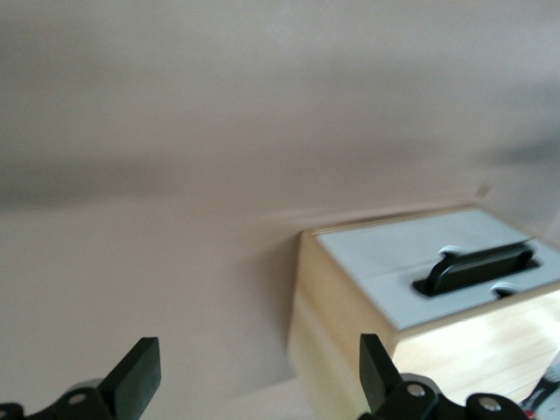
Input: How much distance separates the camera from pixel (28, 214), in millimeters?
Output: It's about 328 millimeters away.
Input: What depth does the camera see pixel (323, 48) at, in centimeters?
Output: 36.6 centimeters.
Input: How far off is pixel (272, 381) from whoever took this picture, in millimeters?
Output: Looks like 615 millimeters.
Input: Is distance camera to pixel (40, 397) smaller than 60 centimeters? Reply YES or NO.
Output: YES
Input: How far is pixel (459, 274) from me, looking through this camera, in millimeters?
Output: About 375 millimeters from the camera.
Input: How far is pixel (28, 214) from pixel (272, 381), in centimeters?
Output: My estimate is 47.8 centimeters.
